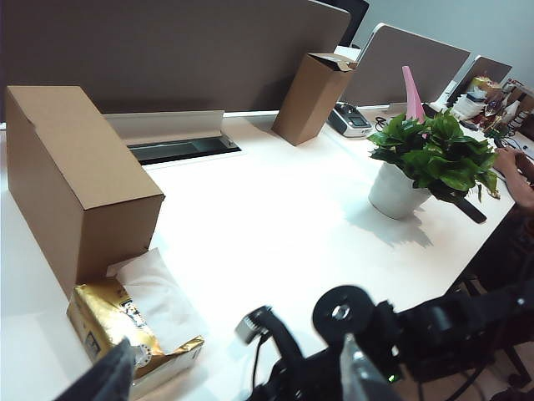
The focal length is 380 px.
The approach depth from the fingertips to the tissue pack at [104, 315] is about 24 cm.
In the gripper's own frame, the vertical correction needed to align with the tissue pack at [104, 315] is 24 cm down.
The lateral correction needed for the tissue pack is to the left.
